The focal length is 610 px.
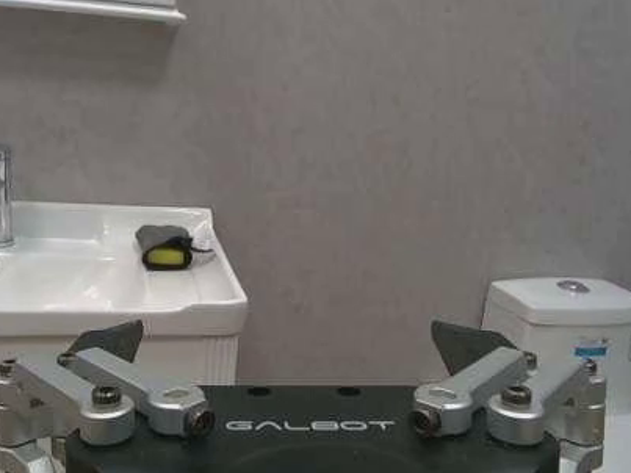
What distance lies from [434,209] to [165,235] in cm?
67.2

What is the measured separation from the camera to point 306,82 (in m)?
1.262

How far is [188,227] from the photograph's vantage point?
1210 mm

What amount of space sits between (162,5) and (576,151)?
105.3 centimetres

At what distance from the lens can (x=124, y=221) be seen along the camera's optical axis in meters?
1.179

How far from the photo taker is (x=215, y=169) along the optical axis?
49.16 inches

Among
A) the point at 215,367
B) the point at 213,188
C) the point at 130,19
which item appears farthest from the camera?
the point at 213,188

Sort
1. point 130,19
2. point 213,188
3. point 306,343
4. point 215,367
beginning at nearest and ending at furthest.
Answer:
point 215,367
point 130,19
point 213,188
point 306,343

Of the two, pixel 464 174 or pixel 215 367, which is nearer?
pixel 215 367

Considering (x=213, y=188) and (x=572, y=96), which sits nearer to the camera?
(x=213, y=188)

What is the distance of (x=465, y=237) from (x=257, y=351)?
563 mm

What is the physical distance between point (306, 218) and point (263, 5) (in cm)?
46.0

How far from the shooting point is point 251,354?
1.378 meters

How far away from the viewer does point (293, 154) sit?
1.297m

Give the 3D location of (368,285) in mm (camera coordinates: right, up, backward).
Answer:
(120, -112, -1439)

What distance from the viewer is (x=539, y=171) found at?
4.960 ft

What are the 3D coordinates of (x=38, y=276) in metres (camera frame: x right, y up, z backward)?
(-0.502, -0.073, -1.062)

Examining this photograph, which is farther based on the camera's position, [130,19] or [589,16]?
[589,16]

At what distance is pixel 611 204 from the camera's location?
5.257ft

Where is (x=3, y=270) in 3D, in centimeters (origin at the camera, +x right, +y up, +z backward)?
(-55.8, -6.2, -104.4)

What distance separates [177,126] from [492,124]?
73.0 cm

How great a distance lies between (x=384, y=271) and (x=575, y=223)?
1.714 feet

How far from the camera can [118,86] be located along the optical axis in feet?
3.741
